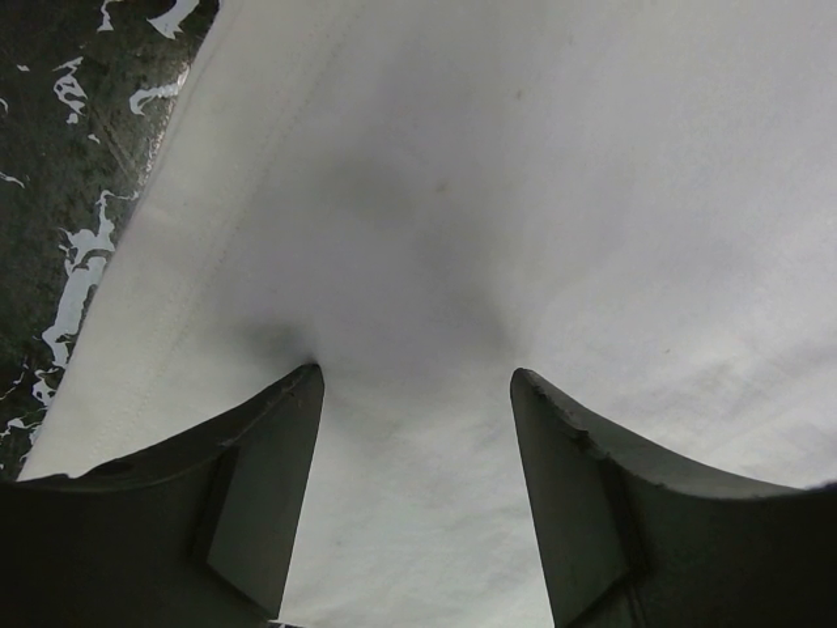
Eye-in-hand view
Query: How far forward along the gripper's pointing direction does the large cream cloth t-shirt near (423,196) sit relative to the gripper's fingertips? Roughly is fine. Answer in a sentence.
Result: Along the gripper's pointing direction, the large cream cloth t-shirt lies ahead of the fingertips by 31mm.
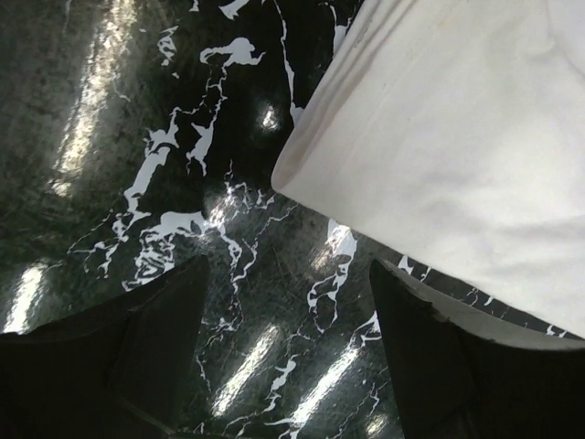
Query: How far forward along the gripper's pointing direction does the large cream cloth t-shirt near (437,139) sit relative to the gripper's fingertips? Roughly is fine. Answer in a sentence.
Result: Along the gripper's pointing direction, the large cream cloth t-shirt lies ahead of the fingertips by 60mm.
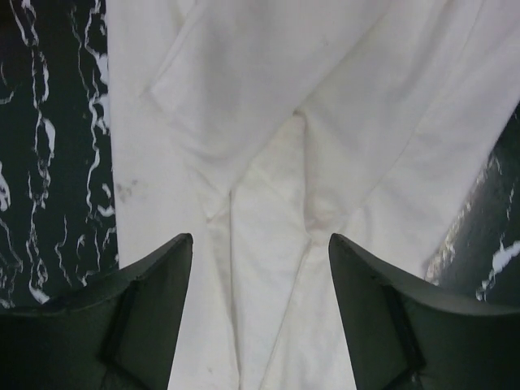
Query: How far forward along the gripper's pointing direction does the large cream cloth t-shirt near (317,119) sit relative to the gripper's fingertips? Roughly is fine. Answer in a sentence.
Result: Along the gripper's pointing direction, the large cream cloth t-shirt lies ahead of the fingertips by 101mm.
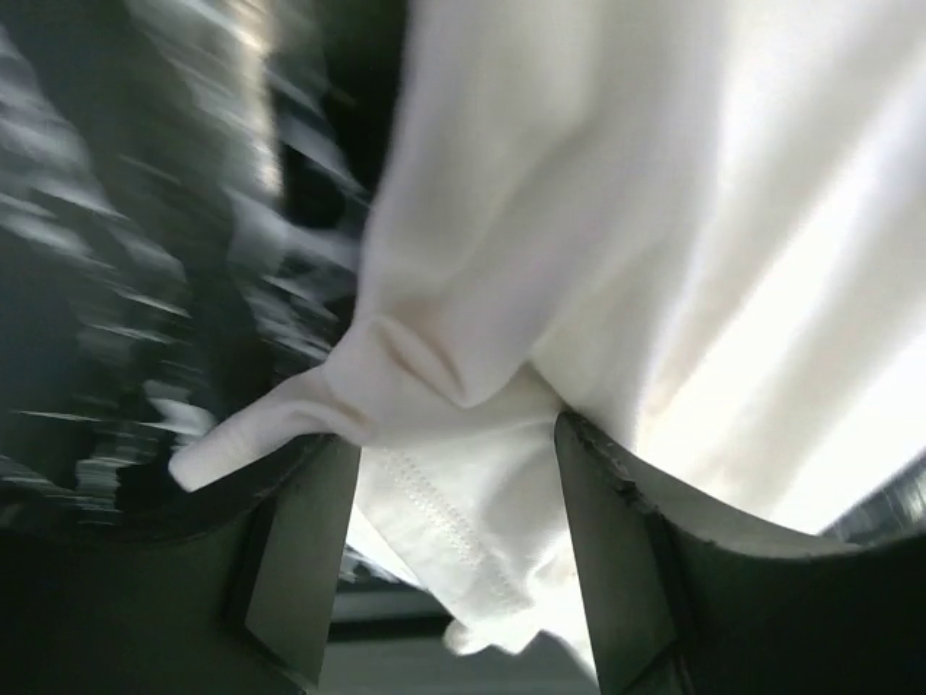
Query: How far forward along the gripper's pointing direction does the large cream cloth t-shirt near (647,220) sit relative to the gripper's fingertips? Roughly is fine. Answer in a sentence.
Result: Along the gripper's pointing direction, the large cream cloth t-shirt lies ahead of the fingertips by 20mm.
